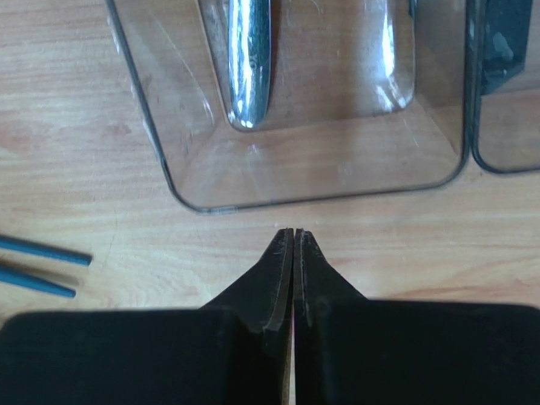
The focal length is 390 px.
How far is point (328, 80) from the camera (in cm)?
15.0
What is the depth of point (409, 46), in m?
0.142
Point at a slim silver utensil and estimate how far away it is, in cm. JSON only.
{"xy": [247, 22], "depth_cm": 13.5}
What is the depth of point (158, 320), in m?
0.034
